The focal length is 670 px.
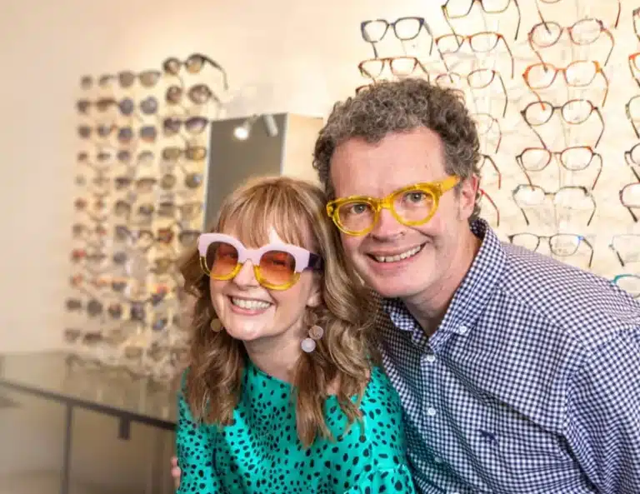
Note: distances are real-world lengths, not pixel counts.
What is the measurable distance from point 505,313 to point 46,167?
302 cm

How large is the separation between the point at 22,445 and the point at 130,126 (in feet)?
5.09

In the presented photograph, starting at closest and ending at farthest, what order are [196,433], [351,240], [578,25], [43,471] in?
[351,240] → [196,433] → [578,25] → [43,471]

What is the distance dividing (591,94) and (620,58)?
0.12 m

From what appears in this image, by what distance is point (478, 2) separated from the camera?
2121 millimetres

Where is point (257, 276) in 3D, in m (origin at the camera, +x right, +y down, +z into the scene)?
(-0.12, 0.06, 1.27)

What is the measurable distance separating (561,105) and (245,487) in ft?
4.57

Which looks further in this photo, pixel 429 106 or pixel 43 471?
pixel 43 471

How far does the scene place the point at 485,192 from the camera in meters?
2.10

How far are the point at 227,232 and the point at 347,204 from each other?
0.27m

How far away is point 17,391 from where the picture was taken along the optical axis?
2674 millimetres

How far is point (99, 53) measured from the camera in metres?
3.38

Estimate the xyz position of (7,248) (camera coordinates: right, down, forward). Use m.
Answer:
(-1.71, 0.01, 3.65)

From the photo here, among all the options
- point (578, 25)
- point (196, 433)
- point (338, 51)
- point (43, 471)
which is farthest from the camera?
point (43, 471)

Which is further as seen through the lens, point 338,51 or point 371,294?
point 338,51

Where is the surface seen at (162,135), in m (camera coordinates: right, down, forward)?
(-0.72, -0.51, 3.06)

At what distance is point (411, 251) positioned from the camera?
3.95ft

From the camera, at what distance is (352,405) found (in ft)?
4.15

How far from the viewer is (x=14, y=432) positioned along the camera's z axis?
3.01 metres

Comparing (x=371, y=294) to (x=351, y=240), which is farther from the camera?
(x=371, y=294)

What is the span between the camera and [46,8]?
3.58m

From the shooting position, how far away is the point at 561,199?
198 centimetres

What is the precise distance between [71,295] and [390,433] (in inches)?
103
